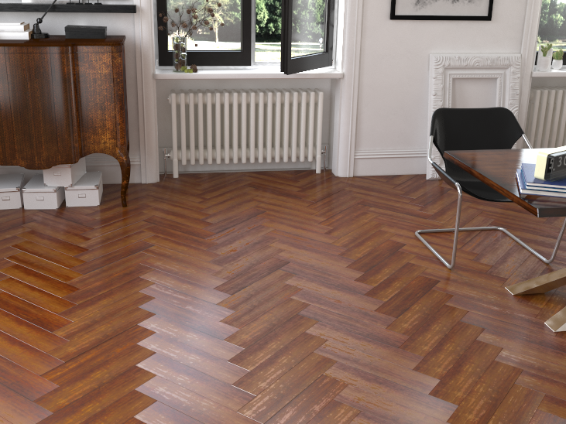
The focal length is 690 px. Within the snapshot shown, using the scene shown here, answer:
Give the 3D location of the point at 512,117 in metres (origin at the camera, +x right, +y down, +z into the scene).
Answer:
(1.50, -0.62, 4.50)

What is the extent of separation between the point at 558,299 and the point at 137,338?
227 cm

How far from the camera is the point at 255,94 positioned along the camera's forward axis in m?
5.75

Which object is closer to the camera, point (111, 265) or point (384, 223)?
point (111, 265)

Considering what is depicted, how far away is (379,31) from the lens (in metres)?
5.64

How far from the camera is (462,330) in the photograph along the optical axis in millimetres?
3445

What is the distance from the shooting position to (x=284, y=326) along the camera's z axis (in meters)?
3.44

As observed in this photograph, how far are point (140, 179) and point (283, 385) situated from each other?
3.14 meters

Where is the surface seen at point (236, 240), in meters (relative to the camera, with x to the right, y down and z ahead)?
(-0.31, 0.19, 4.53)

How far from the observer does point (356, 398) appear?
288cm

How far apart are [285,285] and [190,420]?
1.31 m

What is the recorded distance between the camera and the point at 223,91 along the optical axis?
5.81m

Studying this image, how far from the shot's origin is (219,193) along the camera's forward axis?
215 inches

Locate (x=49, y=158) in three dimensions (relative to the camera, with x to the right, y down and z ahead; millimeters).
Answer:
(-1645, -379, 4815)

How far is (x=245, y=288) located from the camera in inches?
152

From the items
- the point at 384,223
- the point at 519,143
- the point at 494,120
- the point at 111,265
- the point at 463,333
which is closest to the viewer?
the point at 463,333

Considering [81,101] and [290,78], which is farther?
[290,78]

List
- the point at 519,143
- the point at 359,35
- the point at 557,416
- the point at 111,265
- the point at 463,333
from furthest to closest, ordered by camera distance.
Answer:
the point at 519,143 → the point at 359,35 → the point at 111,265 → the point at 463,333 → the point at 557,416

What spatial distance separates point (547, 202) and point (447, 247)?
4.94ft

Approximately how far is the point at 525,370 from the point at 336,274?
1.27 m

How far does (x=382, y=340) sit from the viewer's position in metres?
3.34

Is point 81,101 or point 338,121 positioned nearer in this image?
point 81,101

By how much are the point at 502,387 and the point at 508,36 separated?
3783 millimetres
